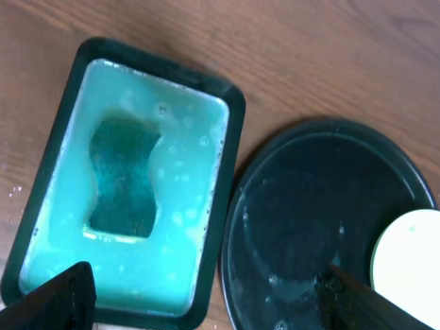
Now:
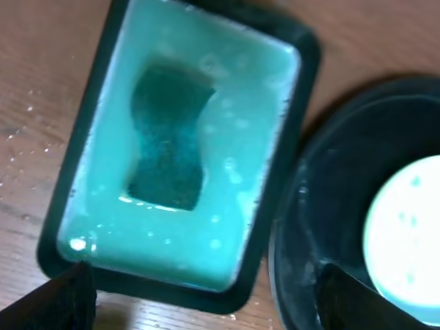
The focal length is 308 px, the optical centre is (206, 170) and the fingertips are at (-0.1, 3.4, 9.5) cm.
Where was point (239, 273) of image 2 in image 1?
[195, 296]
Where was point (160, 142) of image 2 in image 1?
[116, 179]
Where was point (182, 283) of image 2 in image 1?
[141, 310]
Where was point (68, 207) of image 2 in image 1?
[31, 245]
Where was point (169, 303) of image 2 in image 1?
[129, 326]
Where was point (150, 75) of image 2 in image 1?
[106, 125]
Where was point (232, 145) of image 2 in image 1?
[179, 180]
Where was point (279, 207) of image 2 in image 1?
[226, 232]
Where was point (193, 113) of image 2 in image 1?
[144, 154]
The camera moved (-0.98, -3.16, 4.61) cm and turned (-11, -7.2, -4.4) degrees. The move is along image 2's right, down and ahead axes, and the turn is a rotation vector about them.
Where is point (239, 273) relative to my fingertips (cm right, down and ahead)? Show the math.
Match in image 1: (195, 296)
Lens distortion: small
With the camera's turn undone = (195, 296) rotated by (11, 7.2, 4.4) degrees = (226, 232)
Shift in y = 232 - 273 = -41 px
Pixels from centre = 232 - 170 = 62 px
Depth = (focal length * move down - pixels from centre * move ahead) / shift = (308 * (-3.16) - 62 * 4.61) / (-41) = (-973.28 - 285.82) / (-41) = -1259.1 / (-41) = 30.7 cm
Right of the camera = (x - centre x) * depth / focal length = (239 - 206) * 30.7 / 308 = 3.3 cm
Down from the camera = (y - centre y) * depth / focal length = (273 - 170) * 30.7 / 308 = 10.3 cm
From the fingertips = (right, down, depth) - fingertips = (3.3, 10.3, 30.7) - (-0.1, 3.4, 9.5) = (3.4, 6.9, 21.2) cm
Between the fingers? no
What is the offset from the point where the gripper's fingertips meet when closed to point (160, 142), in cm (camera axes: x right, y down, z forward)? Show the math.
Match in image 1: (116, 179)
Lens distortion: small
With the camera's turn undone = (116, 179) rotated by (11, 7.2, 4.4) degrees = (158, 115)
Shift in y = 115 - 142 = -27 px
Pixels from centre = 115 - 170 = -55 px
Depth = (focal length * move down - pixels from centre * move ahead) / shift = (308 * (-3.16) - (-55) * 4.61) / (-27) = (-973.28 - (-253.55)) / (-27) = -719.73 / (-27) = 26.7 cm
Right of the camera = (x - centre x) * depth / focal length = (160 - 206) * 26.7 / 308 = -4.0 cm
Down from the camera = (y - centre y) * depth / focal length = (142 - 170) * 26.7 / 308 = -2.4 cm
From the fingertips = (right, down, depth) - fingertips = (-4.0, -2.4, 26.7) - (-0.1, 3.4, 9.5) = (-3.9, -5.8, 17.2) cm
Between the fingers? no
